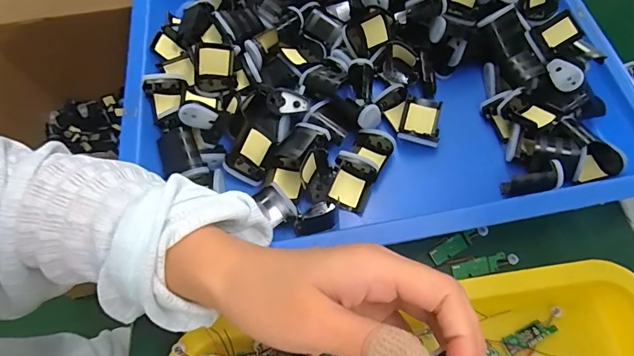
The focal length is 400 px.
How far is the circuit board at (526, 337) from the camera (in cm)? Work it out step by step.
Edge pixels: (507, 350), (555, 325)
Actual span: about 3.8 cm
Span in the image = sqrt((555 - 507)^2 + (350 - 325)^2) = 54 px
Depth = focal length * actual span / span in the image = 400 * 3.8 / 54 = 28.1 cm
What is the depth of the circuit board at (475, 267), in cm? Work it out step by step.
Edge pixels: (452, 272), (506, 260)
Actual span: about 4.4 cm
Span in the image = sqrt((506 - 452)^2 + (272 - 260)^2) = 55 px
Depth = focal length * actual span / span in the image = 400 * 4.4 / 55 = 32.0 cm
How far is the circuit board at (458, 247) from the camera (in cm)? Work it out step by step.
Edge pixels: (432, 263), (486, 226)
Actual span: about 5.2 cm
Span in the image = sqrt((486 - 432)^2 + (263 - 226)^2) = 65 px
Depth = focal length * actual span / span in the image = 400 * 5.2 / 65 = 32.0 cm
